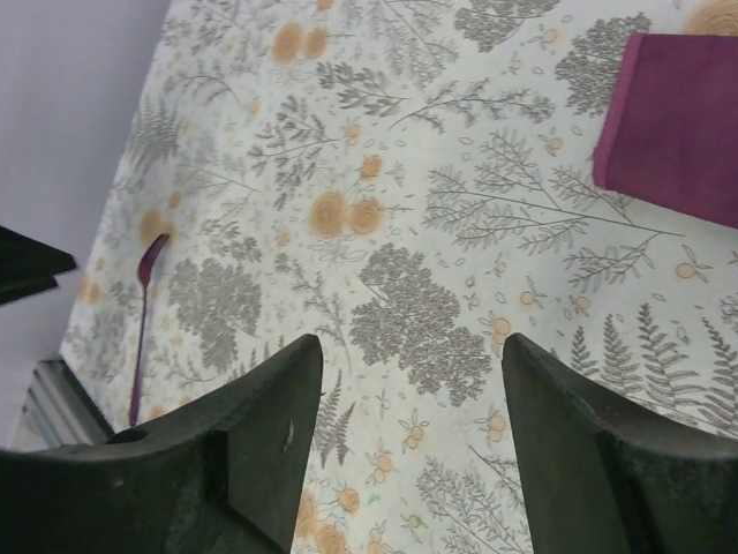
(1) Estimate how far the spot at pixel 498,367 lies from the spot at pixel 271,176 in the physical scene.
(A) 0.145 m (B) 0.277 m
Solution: (B) 0.277 m
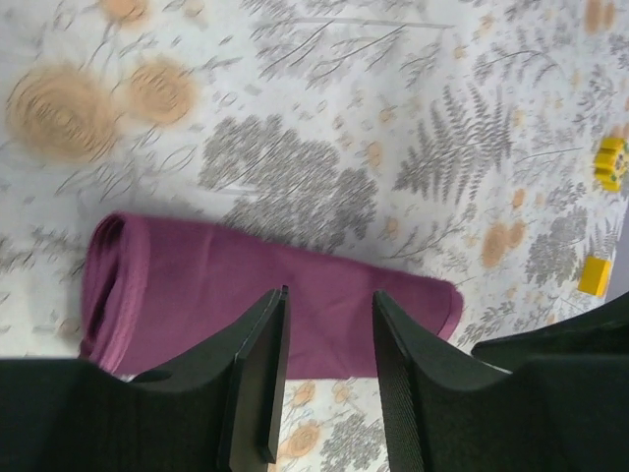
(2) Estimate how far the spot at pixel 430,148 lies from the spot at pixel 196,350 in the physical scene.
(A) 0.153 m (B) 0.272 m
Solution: (B) 0.272 m
